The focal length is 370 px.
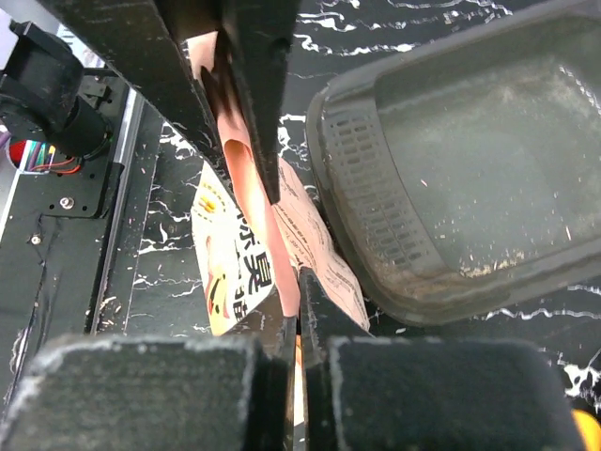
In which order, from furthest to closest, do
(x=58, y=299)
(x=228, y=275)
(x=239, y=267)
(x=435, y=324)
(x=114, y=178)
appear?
(x=114, y=178), (x=58, y=299), (x=435, y=324), (x=228, y=275), (x=239, y=267)

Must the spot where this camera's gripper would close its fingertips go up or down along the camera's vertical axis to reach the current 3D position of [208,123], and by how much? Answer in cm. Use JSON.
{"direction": "up", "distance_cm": 5.6}

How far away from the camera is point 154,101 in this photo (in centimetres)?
11.2

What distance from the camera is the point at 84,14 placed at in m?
0.080

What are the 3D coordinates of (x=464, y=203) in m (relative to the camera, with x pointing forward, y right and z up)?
(0.396, 0.173, 0.028)

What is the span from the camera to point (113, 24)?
8.5cm

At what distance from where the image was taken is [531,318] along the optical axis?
1.226 feet

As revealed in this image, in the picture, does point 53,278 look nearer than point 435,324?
No

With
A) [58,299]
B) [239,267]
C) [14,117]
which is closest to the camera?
[239,267]

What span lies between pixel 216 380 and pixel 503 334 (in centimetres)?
41.0

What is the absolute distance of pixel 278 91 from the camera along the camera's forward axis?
4.90 inches

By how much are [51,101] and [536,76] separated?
0.520 meters

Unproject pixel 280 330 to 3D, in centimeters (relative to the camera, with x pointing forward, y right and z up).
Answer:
(8.5, -0.6, -2.3)

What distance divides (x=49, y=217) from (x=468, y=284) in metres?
0.453

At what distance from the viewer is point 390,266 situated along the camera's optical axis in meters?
0.310

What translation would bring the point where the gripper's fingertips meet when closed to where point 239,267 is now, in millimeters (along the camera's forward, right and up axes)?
(86, -39, -5)

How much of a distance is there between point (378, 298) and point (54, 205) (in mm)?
382

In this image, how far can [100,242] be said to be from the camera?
0.416 meters

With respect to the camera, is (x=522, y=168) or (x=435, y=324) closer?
(x=435, y=324)

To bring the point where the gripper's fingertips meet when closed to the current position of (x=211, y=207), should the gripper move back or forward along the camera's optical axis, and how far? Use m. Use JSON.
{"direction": "forward", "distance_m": 0.138}

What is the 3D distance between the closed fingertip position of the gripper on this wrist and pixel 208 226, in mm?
170

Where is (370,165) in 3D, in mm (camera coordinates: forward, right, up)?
(339, 61, 59)

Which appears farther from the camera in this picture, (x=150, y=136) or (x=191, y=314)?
(x=150, y=136)

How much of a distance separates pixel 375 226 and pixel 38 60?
1.085 ft

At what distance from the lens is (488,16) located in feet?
1.555

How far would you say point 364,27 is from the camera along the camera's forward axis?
47.8 cm

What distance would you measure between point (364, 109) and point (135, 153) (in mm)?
284
